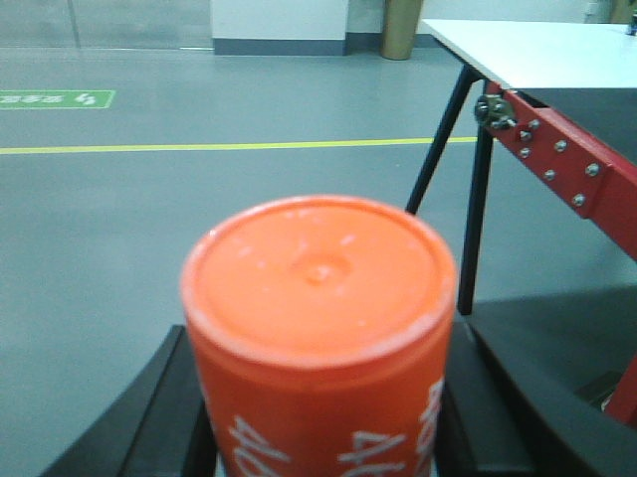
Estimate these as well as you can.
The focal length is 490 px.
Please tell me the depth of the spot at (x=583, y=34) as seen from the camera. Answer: Estimated at 1.428 meters.
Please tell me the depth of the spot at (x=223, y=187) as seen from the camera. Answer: Estimated at 2.097 meters.
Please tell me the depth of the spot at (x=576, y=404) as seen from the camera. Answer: Estimated at 0.080 meters.
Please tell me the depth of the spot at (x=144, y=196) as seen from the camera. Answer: Estimated at 2.002 meters.
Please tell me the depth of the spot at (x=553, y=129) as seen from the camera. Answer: Estimated at 0.792 meters.
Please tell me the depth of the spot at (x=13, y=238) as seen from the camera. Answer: Estimated at 1.723 meters.
